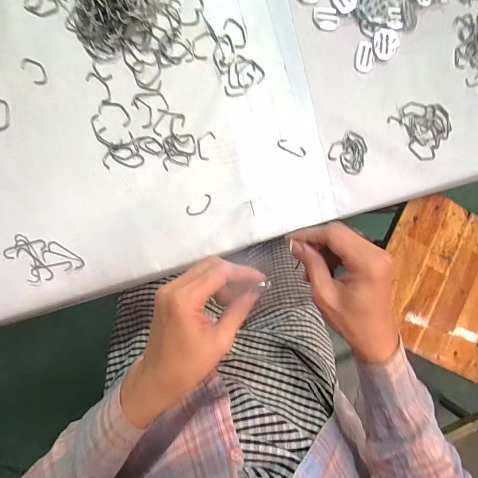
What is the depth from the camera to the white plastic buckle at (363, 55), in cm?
38.6
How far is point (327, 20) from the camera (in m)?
0.374
